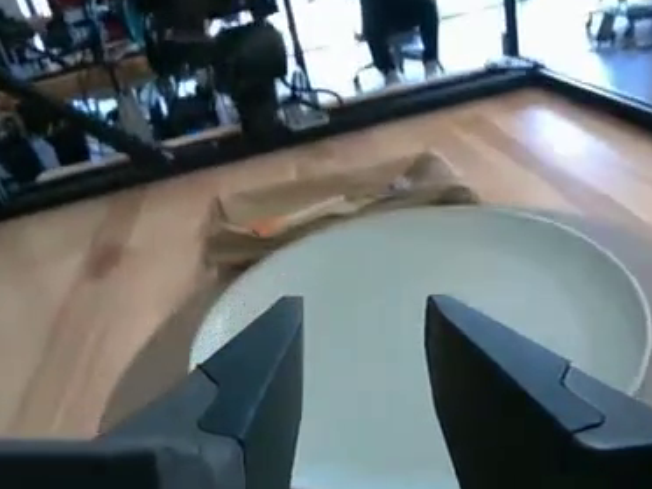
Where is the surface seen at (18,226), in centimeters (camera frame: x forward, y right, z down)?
(69.9, -37.8, -2.2)

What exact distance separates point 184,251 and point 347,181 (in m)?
0.166

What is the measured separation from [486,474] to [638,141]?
543mm

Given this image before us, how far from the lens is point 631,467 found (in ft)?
0.161

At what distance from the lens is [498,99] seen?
28.99 inches

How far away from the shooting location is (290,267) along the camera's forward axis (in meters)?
0.436

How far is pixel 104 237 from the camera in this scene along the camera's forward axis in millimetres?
603

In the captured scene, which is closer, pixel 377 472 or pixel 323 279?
pixel 377 472

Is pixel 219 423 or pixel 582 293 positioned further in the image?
pixel 582 293

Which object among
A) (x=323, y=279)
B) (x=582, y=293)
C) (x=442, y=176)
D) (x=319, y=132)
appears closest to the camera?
(x=582, y=293)

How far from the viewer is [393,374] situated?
12.72 inches

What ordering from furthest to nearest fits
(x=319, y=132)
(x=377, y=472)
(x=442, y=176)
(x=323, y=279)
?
(x=319, y=132)
(x=442, y=176)
(x=323, y=279)
(x=377, y=472)

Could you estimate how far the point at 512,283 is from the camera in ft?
1.225

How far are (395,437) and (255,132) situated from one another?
20.60 inches

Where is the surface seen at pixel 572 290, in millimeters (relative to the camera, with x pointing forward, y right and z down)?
(351, 152, 28)

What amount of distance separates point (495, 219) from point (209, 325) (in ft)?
0.727

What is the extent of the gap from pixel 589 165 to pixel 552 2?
425.1 centimetres

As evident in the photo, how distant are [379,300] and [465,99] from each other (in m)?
0.455

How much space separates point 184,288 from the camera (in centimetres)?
46.9

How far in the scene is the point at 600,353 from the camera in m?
0.300

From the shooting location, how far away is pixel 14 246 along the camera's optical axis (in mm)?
640

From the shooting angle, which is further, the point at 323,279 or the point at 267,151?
the point at 267,151

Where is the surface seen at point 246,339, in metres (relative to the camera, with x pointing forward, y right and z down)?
(0.084, -0.012, 0.014)
